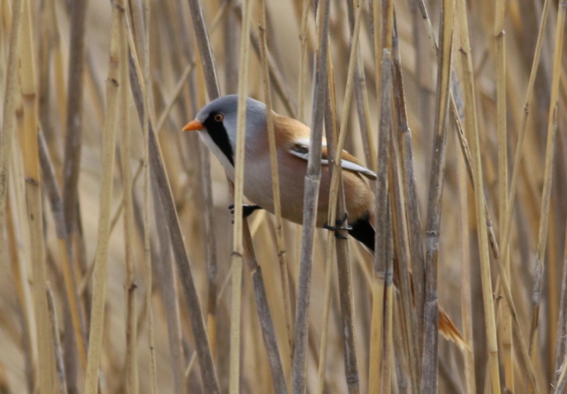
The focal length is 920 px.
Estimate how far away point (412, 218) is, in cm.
32.8
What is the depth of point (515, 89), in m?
0.465
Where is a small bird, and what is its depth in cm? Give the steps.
Location: (289, 164)
Opposite edges: (198, 113), (372, 221)
Span in the image = √((372 - 198)² + (221 - 113)²) = 205 px
True span ≈ 8.9 cm
Distance from the camera = focal length × true span / span in the image = 920 × 8.9 / 205 = 39.9 cm
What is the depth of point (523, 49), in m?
0.461
